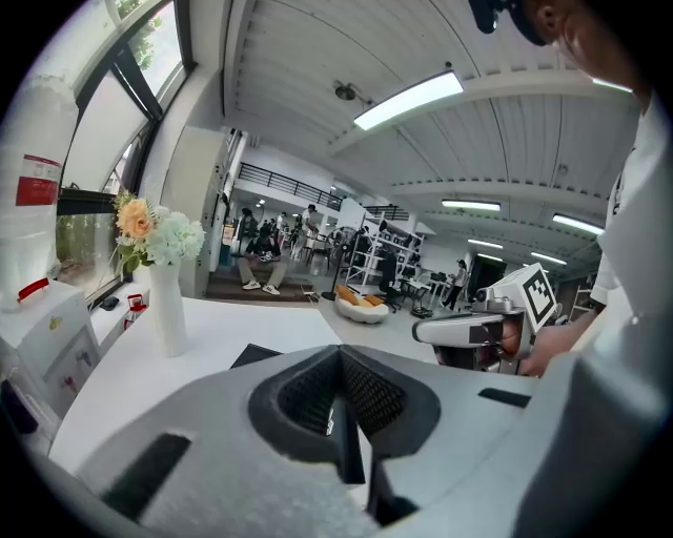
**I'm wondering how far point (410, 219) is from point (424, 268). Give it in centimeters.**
173.3 cm

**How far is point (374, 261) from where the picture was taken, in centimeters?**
374.5 cm

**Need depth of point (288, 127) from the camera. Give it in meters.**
2.261 m

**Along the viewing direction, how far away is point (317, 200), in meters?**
5.028 m

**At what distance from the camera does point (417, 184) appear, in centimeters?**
315.0 cm

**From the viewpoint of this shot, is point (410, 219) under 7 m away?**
yes

